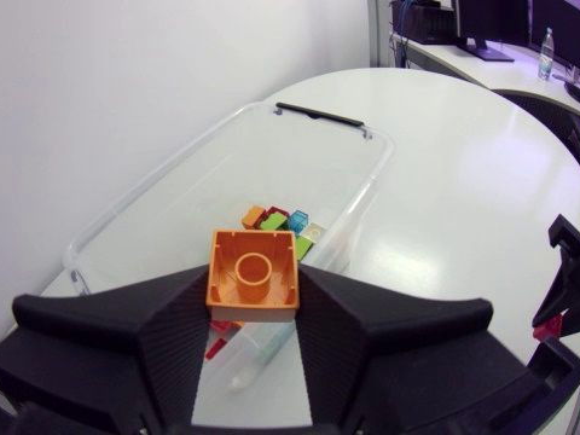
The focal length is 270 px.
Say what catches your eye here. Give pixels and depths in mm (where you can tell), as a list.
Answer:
- loose bricks (282,224)
- black handle (323,115): 265 mm
- orange duplo brick (254,277)
- clear plastic container (155,192)

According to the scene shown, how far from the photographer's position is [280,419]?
236 mm

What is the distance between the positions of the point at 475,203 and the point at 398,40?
3.757 ft

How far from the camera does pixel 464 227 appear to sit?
0.369m

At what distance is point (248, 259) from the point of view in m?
0.108

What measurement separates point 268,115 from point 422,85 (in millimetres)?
651

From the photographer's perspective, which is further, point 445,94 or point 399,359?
point 445,94

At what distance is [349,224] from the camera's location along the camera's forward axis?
0.185 m

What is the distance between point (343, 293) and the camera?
0.223 ft

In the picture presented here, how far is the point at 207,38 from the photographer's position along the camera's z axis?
1.587 feet

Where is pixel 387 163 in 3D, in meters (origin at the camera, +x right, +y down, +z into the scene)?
(0.082, -0.043, 0.217)

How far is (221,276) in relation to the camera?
11.2 centimetres

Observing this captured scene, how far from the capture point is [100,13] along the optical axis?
0.273m

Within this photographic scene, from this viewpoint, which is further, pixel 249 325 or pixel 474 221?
pixel 474 221

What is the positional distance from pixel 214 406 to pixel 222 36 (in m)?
0.691

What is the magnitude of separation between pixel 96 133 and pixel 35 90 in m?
0.144

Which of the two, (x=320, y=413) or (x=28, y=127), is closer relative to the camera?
(x=320, y=413)

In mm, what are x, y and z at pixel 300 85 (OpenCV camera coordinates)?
(40, -392, 751)
